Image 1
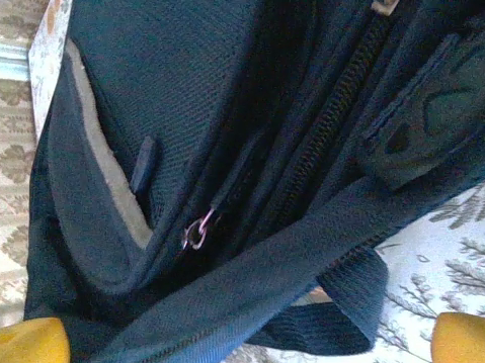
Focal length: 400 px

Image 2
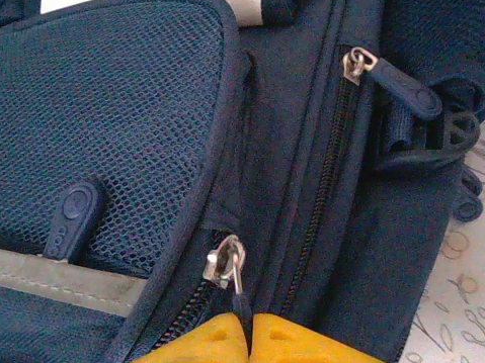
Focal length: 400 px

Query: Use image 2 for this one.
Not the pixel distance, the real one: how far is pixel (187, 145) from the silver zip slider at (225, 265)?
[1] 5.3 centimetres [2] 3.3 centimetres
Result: [2]
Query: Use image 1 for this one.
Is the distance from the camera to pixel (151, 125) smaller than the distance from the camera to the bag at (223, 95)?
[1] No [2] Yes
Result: [1]
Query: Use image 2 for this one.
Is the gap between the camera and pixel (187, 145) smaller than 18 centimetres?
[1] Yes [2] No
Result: [1]
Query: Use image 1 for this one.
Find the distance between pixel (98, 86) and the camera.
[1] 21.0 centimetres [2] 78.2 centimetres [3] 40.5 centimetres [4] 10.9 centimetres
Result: [1]
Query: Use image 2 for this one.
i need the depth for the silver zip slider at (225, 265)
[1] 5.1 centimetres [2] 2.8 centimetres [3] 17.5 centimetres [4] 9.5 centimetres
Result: [4]
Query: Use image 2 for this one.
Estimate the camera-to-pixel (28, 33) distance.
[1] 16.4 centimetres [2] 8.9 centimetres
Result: [1]
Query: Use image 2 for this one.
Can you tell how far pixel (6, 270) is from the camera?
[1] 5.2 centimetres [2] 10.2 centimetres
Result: [2]
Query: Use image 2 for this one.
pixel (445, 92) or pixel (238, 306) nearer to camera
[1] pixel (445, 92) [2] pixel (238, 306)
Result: [2]
